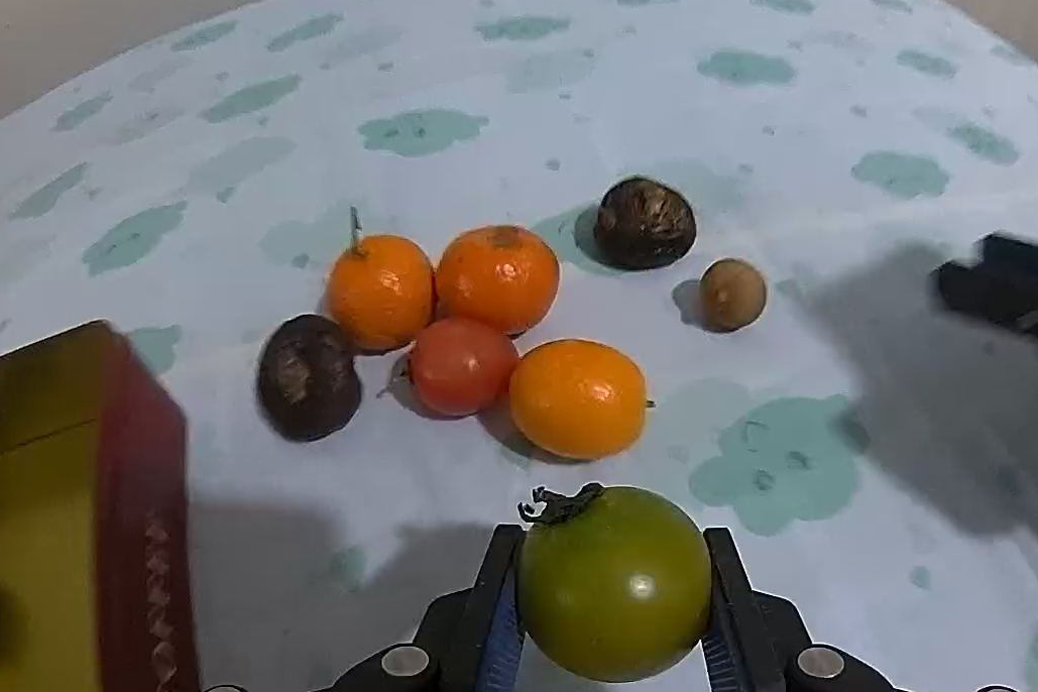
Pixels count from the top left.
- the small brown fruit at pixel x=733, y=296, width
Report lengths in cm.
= 2.5
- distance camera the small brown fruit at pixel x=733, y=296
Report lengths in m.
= 0.213
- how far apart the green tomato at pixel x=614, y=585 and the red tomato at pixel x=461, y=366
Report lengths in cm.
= 9.8
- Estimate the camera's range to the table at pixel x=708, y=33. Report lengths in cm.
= 38.3
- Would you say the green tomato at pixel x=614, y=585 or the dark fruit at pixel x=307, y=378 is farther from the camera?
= dark fruit
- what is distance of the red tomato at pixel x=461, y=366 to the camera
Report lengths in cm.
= 17.8
